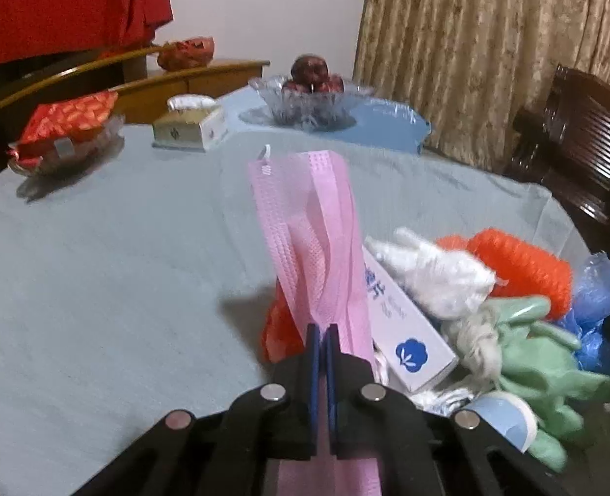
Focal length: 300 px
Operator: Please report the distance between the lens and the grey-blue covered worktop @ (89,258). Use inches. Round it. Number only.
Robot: 10
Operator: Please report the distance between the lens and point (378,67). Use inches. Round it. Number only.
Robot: 82
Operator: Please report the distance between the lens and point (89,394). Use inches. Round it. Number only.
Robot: 6
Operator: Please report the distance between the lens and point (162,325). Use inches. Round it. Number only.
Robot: 8
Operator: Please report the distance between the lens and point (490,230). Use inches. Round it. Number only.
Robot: 9
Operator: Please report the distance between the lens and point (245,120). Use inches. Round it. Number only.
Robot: 25
